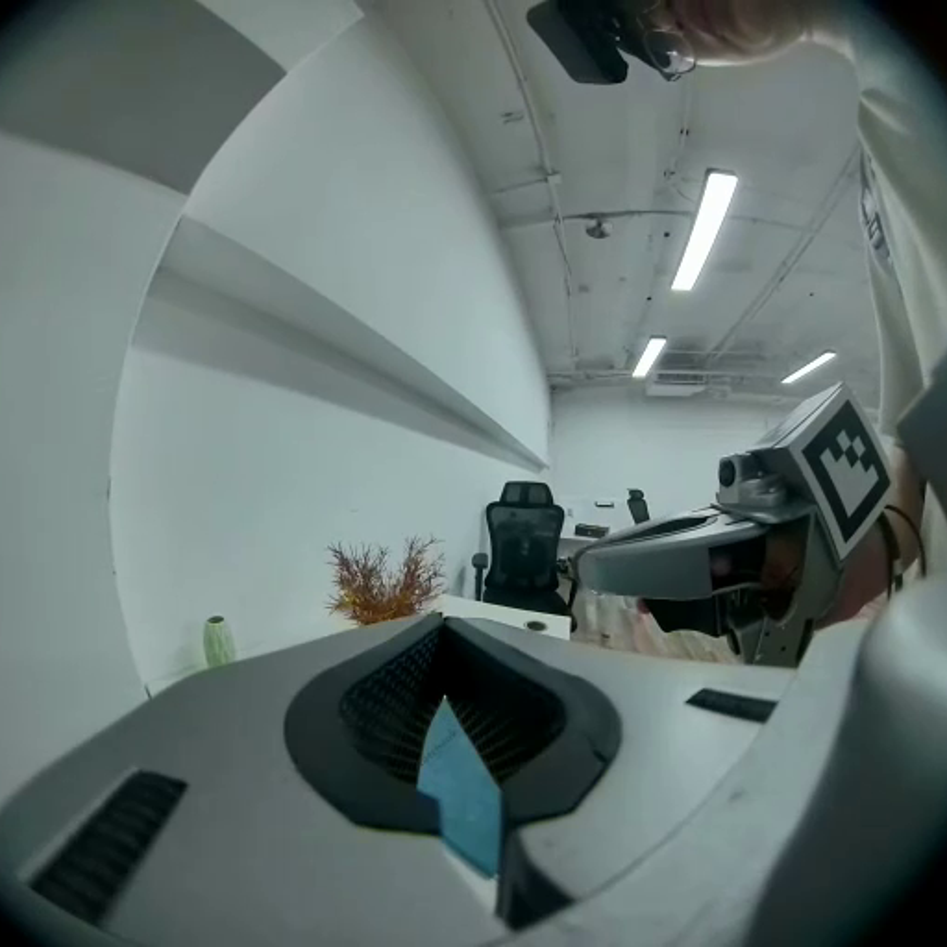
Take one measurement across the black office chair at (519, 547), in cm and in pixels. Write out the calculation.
Real size ≈ 42.3 cm
Opposite edges: (491, 547), (557, 547)
Size in pixels = 557 − 491 = 66 px
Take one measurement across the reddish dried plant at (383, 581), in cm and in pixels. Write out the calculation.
Real size ≈ 20.9 cm
Opposite edges: (333, 586), (444, 575)
Size in pixels = √((444 − 333)² + (586 − 575)²) = 112 px
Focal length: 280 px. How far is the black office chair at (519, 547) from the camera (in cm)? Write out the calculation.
Distance from the camera = focal length × real size ÷ size in pixels = 280 × 42.3 ÷ 66 = 179.5 cm
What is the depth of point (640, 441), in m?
4.195
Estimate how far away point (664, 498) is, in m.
3.935
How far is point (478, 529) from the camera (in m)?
1.754
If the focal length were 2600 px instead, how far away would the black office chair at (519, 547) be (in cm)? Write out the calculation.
Distance from the camera = focal length × real size ÷ size in pixels = 2600 × 42.3 ÷ 66 = 1666.4 cm
